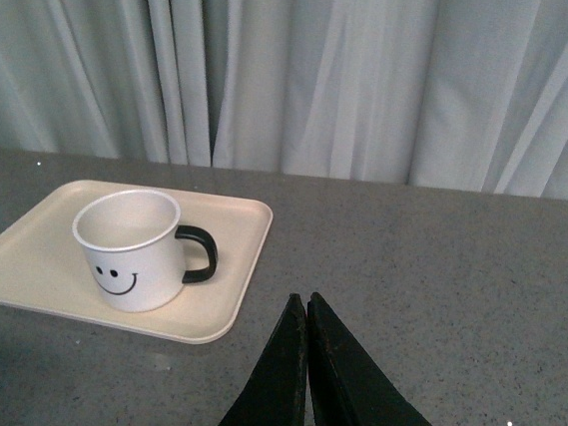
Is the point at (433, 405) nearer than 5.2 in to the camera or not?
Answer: no
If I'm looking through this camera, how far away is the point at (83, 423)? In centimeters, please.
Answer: 28.6 cm
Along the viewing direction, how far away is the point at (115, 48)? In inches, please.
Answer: 21.7 in
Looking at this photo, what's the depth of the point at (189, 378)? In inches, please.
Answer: 12.5 in
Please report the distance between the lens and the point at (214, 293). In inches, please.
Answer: 15.5 in
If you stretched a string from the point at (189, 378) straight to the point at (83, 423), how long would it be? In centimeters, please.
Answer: 8.1 cm
